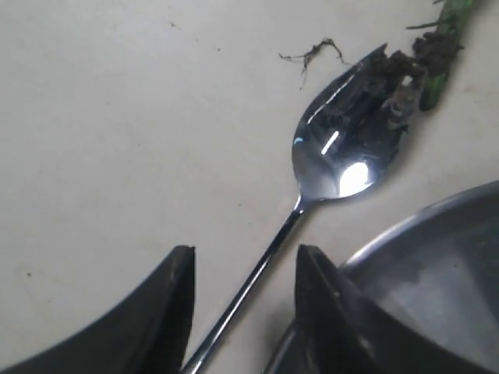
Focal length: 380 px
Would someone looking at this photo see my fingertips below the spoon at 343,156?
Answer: Yes
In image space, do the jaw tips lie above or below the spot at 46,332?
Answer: Above
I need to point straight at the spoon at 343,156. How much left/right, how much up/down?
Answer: 0.038 m to the right, 0.025 m up
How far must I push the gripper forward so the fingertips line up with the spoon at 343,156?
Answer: Approx. 0.040 m
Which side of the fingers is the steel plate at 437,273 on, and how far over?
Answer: 0.074 m to the right
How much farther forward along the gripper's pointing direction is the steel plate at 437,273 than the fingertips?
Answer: Approx. 0.025 m
